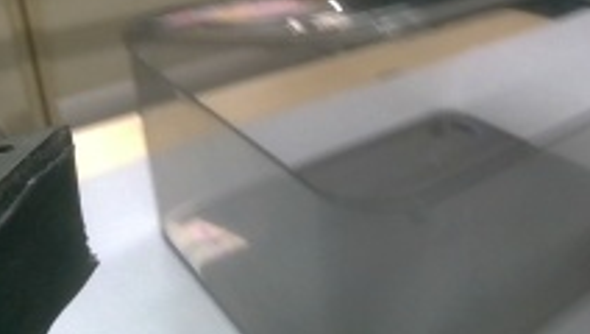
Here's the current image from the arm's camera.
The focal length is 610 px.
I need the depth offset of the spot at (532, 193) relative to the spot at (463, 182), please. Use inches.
1.1
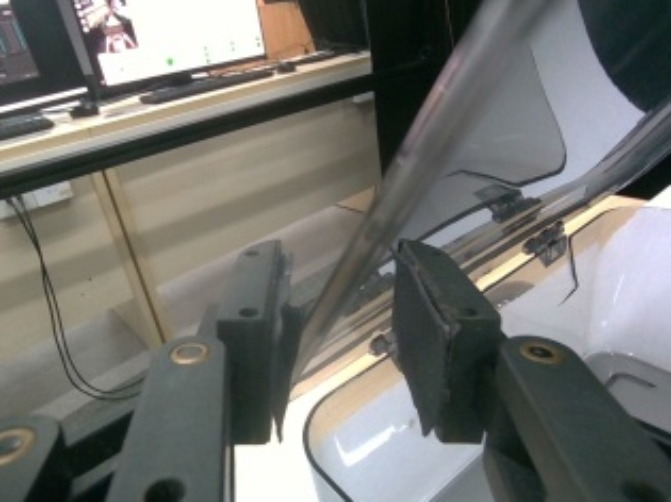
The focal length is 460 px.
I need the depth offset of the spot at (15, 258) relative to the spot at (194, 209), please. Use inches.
-12.3
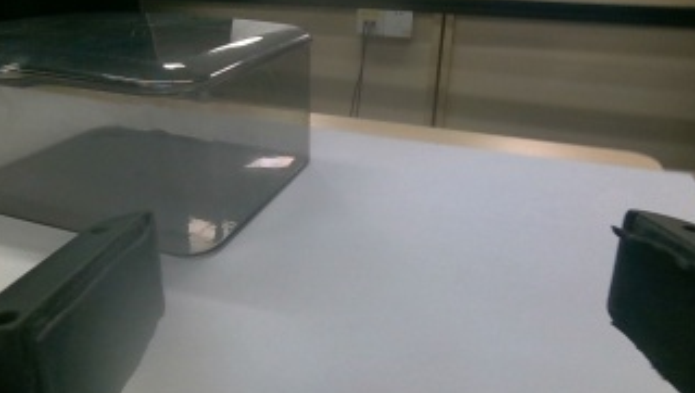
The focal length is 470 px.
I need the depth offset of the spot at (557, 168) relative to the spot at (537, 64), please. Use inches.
-40.2
